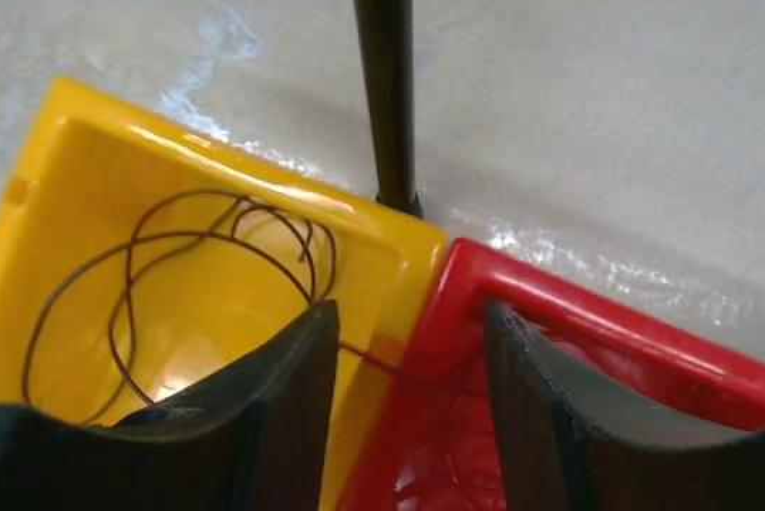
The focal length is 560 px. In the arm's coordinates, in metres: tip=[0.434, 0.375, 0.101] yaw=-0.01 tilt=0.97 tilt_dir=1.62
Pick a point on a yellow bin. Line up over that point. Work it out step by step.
Yellow bin: at (101, 158)
Spot straight below the gripper: (409, 313)
Gap right in the picture: about -0.087 m
Gap up in the picture: about 0.043 m
Picture right, in the arm's axes = (cos(yaw), sin(yaw)) = (cos(-0.01), sin(-0.01)) = (1.000, -0.010)
Picture up, in the arm's axes = (-sin(yaw), cos(yaw)) = (0.010, 1.000)
Move = gap right * picture right + gap up * picture up = -0.087 * (1.000, -0.010) + 0.043 * (0.010, 1.000) = (-0.087, 0.044) m
New position = tip + move = (0.434, 0.375) + (-0.087, 0.044) = (0.347, 0.419) m
Distance to move = sqrt((-0.087)^2 + 0.044^2) = 0.097 m
Lined up before the move (within 0.02 m)? 0.097 >= 0.02, so no
